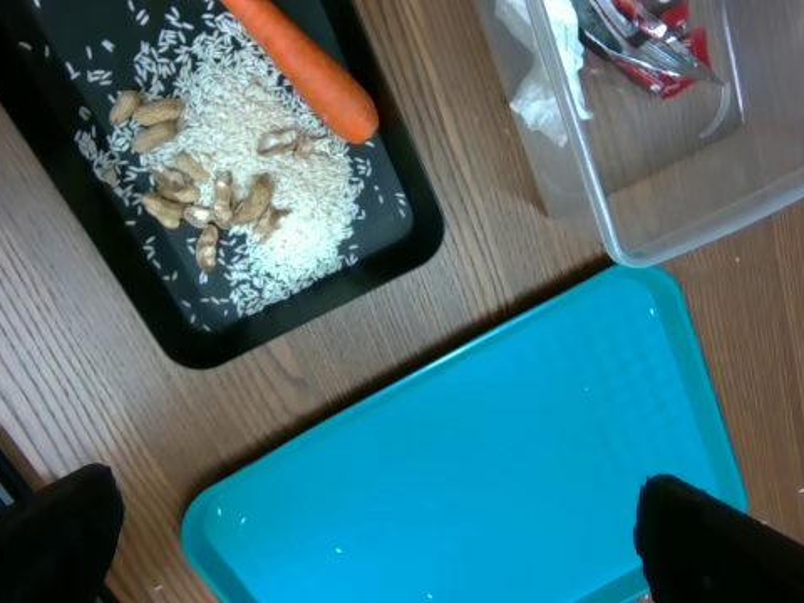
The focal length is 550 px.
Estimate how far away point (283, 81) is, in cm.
32.2
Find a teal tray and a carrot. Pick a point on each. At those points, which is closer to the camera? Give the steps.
Teal tray: at (454, 494), depth ≈ 43.2 cm
Carrot: at (335, 94), depth ≈ 31.0 cm
Comparison: 31.0 < 43.2
Closer to the camera: carrot
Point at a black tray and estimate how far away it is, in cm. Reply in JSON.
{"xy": [205, 335], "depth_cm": 35.9}
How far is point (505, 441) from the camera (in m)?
0.426
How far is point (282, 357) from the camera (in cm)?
37.6
